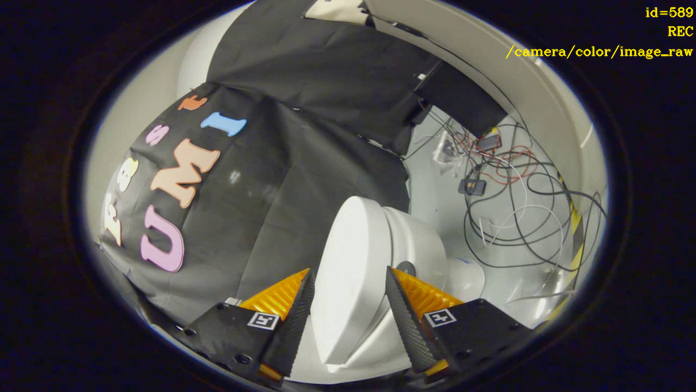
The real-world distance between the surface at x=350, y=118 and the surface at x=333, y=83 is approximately 29 cm.
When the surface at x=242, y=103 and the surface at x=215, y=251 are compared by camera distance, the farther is the surface at x=242, y=103.
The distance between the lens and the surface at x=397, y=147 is 107 cm.
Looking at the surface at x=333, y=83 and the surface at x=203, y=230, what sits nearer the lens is the surface at x=203, y=230.
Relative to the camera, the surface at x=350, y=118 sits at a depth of 96 cm.
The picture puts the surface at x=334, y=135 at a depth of 97 cm.
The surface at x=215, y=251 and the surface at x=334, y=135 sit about 93 cm from each other.
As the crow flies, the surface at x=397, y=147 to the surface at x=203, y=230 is 119 cm.
